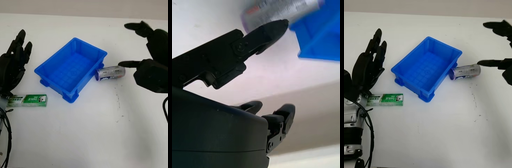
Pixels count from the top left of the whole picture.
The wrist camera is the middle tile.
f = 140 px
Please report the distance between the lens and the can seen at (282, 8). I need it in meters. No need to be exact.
Roughly 0.17 meters.
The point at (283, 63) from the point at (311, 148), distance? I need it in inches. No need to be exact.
9 inches or so.
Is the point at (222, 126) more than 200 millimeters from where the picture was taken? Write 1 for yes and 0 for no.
0
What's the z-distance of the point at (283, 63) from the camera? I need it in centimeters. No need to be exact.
32 centimeters, roughly.
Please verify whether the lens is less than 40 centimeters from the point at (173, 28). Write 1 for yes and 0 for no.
1
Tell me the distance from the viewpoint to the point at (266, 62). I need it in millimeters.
Depth: 314 millimeters.
